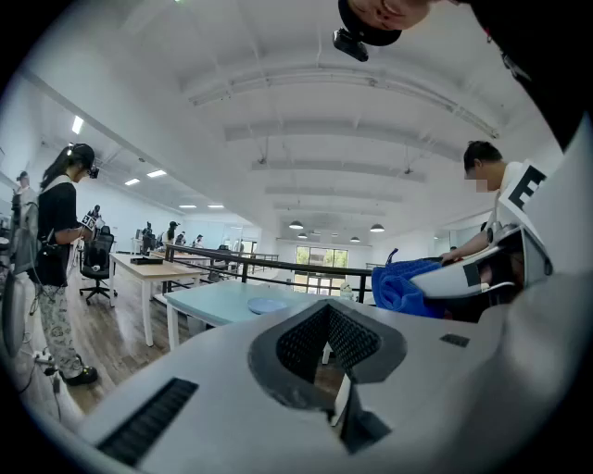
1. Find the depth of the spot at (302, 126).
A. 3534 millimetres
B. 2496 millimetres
B
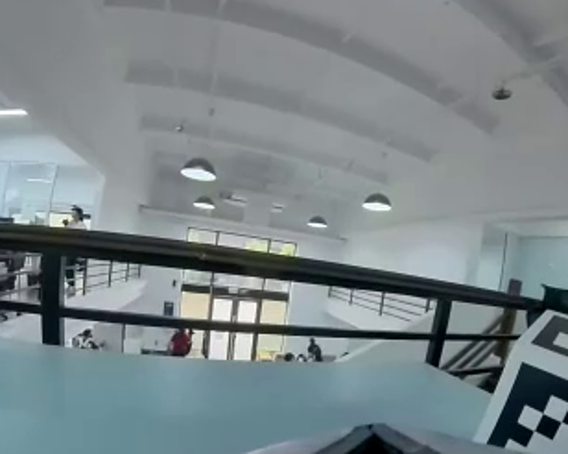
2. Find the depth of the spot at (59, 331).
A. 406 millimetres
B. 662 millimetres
B
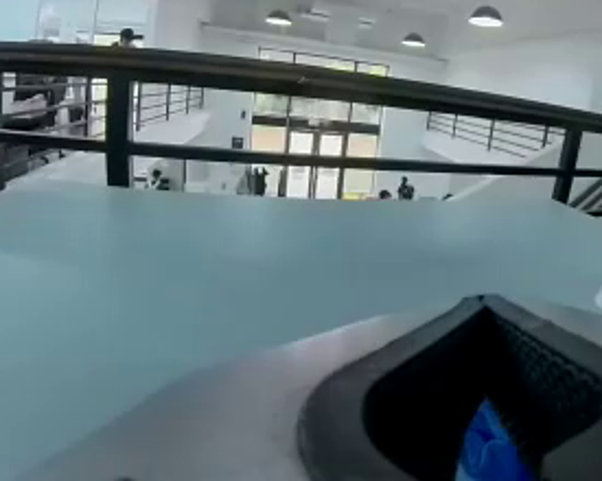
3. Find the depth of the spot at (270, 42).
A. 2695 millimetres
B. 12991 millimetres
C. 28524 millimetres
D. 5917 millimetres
D
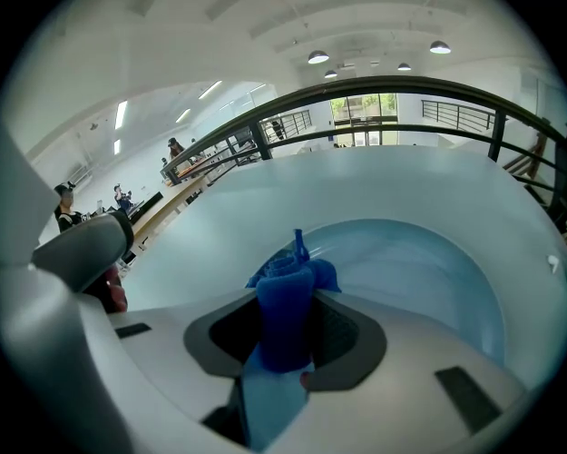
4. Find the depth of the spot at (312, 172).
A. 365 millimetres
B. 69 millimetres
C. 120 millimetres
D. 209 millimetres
A
